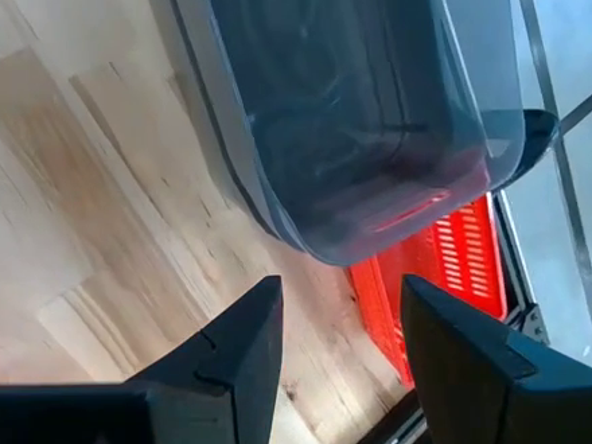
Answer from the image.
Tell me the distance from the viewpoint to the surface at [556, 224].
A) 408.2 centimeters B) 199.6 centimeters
B) 199.6 centimeters
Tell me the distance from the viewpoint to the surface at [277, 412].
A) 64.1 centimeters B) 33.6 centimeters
B) 33.6 centimeters
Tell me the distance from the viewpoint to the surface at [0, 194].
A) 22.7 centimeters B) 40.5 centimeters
A) 22.7 centimeters
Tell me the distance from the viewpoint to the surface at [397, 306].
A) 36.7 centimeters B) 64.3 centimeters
A) 36.7 centimeters
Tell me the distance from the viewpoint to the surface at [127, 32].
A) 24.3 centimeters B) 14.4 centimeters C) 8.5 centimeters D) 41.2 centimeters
A) 24.3 centimeters
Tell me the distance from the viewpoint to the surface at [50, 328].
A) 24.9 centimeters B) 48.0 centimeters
A) 24.9 centimeters
